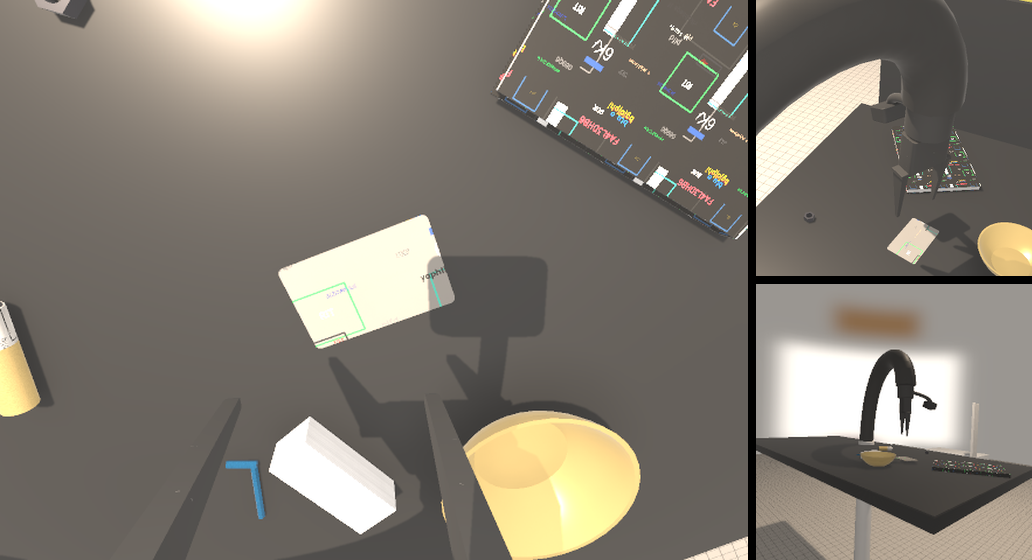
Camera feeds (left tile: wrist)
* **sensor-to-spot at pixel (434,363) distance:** 0.23 meters
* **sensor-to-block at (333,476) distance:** 0.23 meters
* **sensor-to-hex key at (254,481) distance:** 0.26 meters
